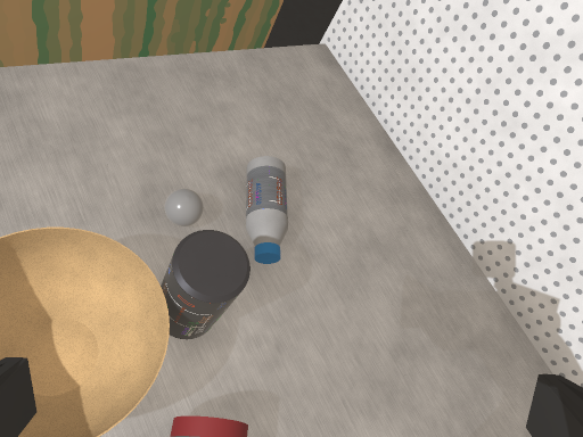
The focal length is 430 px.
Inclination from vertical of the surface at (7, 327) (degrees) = 49
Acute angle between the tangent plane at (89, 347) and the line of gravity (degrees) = 90
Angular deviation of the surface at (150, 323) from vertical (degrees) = 24
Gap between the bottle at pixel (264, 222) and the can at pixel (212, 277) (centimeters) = 5.6
